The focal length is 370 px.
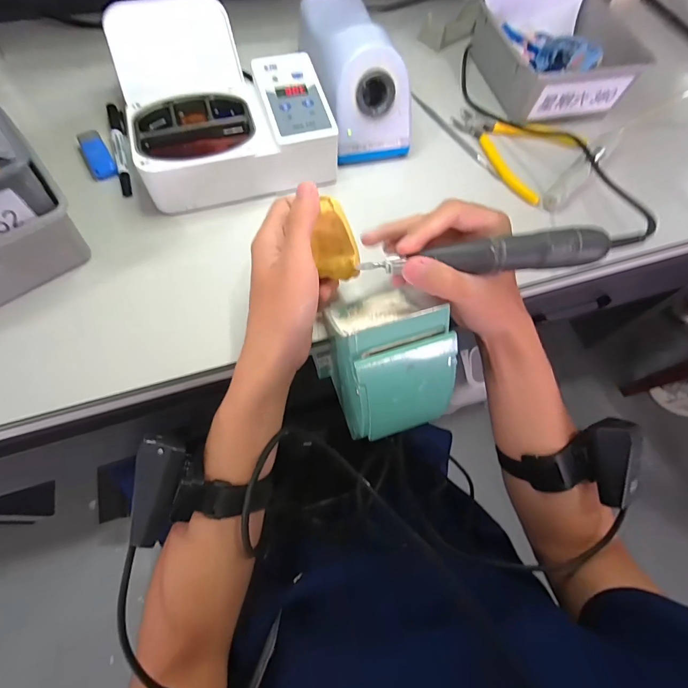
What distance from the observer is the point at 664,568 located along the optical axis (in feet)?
3.57

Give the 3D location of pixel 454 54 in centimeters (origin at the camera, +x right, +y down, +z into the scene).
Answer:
(14.9, -39.3, 50.9)

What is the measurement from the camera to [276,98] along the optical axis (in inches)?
14.07

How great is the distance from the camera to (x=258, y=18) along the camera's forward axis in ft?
1.84

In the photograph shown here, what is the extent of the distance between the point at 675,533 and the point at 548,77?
132.6 cm

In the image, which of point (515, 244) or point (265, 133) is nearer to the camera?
point (515, 244)

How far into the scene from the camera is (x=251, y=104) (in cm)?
36.3

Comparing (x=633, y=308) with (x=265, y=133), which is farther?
(x=633, y=308)

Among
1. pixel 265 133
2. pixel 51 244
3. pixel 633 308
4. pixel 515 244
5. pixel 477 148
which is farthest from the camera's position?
pixel 633 308

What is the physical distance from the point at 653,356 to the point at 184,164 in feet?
5.35

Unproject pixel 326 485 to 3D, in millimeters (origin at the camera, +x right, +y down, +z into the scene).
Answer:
(-19, 142, 371)

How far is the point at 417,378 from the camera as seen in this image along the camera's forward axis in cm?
26.1

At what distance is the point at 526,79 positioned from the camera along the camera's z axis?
41.4 centimetres

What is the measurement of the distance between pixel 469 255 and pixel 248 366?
6.71 inches

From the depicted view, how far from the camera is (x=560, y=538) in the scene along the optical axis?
0.34 meters

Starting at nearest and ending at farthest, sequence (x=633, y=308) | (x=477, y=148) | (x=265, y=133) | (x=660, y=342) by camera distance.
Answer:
(x=265, y=133) → (x=477, y=148) → (x=633, y=308) → (x=660, y=342)

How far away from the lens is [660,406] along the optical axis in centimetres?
124.5

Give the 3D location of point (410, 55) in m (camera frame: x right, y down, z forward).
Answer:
(0.090, -0.397, 0.514)

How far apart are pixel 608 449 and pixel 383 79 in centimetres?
39.4

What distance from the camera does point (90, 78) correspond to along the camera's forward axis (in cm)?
52.8

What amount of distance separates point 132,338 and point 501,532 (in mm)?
450

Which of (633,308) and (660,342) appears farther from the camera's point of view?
(660,342)

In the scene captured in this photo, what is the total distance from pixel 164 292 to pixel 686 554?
4.975 ft
